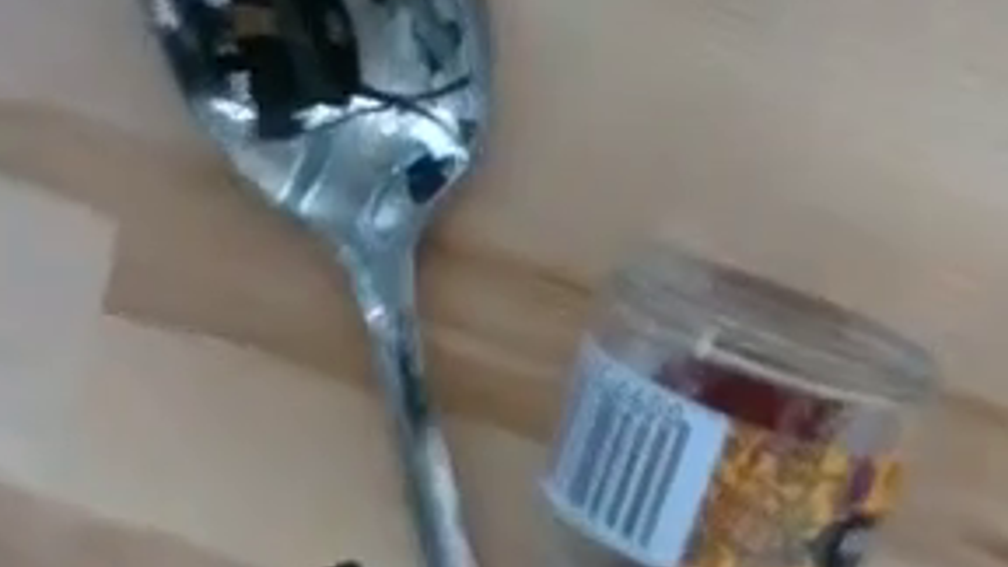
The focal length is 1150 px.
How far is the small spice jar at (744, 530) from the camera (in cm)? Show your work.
Actual size ~ 3.7 cm
Opposite edges: (545, 474), (862, 564)
Apparent size = sqrt((862 - 545)**2 + (564 - 474)**2) = 330 px
Depth = focal length * actual size / apparent size = 1150 * 3.7 / 330 = 12.9 cm
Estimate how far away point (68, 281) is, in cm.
15.7
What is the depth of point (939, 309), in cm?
15.4
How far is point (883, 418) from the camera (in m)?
0.123
